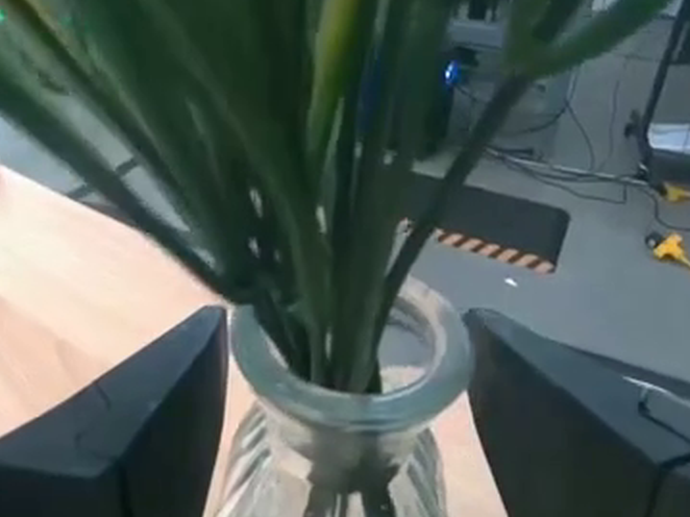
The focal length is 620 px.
(1) How far from the camera would you say point x=681, y=246 is in meters? Just the number.
Solution: 2.53
(2) Tell me the distance from the camera to point x=637, y=166. [meters] Just the number.
Solution: 3.16
(3) Between point x=675, y=93 and point x=164, y=514, which is at greater depth?
Solution: point x=675, y=93
(4) distance from camera to point x=591, y=323 in meters? Just the number.
Solution: 2.08
(5) Estimate the camera's range to point x=492, y=429. [meters] Just the number.
Solution: 0.10
(6) If you measured straight from point x=492, y=429 to point x=145, y=394 with a ruler, what would you get in meters? Just the number.
Solution: 0.05
(7) Measure point x=637, y=166 to point x=164, y=514, straight line. [meters] Just the number.
Solution: 3.43
